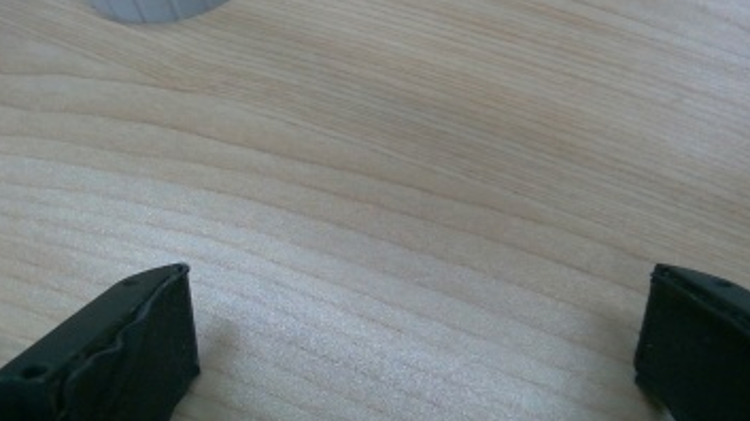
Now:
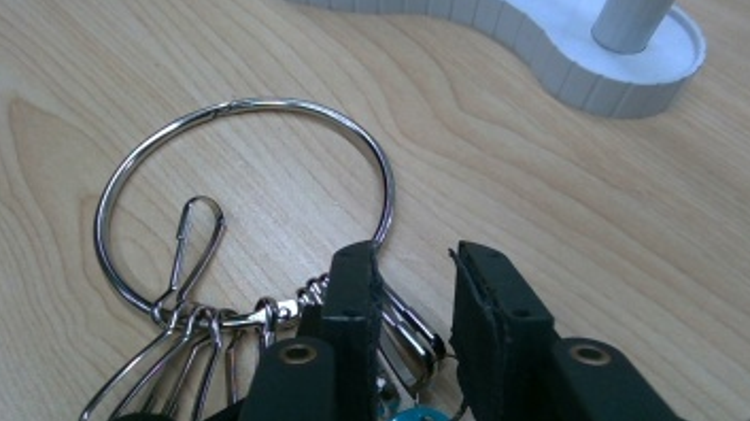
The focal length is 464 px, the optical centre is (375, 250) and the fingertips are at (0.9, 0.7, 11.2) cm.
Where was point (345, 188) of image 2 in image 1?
out of view
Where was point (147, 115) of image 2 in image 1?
out of view
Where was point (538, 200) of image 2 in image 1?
[99, 140]
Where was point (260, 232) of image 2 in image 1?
out of view
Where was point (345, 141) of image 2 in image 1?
out of view
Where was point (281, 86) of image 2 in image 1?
out of view
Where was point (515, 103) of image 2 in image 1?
[66, 42]
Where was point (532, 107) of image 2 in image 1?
[87, 40]
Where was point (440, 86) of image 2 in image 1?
out of view
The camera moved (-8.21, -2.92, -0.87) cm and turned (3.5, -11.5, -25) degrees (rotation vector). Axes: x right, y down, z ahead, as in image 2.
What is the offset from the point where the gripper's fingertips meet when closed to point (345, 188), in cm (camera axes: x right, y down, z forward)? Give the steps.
Match in image 1: out of view, so can't triangulate
Estimated depth: about 14.5 cm
Right of the camera = (x - centre x) * depth / focal length = (345 - 375) * 14.5 / 464 = -0.9 cm
Down from the camera = (y - centre y) * depth / focal length = (188 - 250) * 14.5 / 464 = -1.9 cm
From the fingertips = (right, down, depth) - fingertips = (-0.9, -1.9, 14.5) - (0.9, 0.7, 11.2) = (-1.8, -2.6, 3.3) cm
Is that point where the fingertips would close? no
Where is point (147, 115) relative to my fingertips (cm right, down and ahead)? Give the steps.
Match in image 1: out of view, so can't triangulate
Estimated depth: about 15.8 cm
Right of the camera = (x - centre x) * depth / focal length = (147 - 375) * 15.8 / 464 = -7.8 cm
Down from the camera = (y - centre y) * depth / focal length = (115 - 250) * 15.8 / 464 = -4.6 cm
From the fingertips = (right, down, depth) - fingertips = (-7.8, -4.6, 15.8) - (0.9, 0.7, 11.2) = (-8.7, -5.3, 4.6) cm
Is that point where the fingertips would close? no
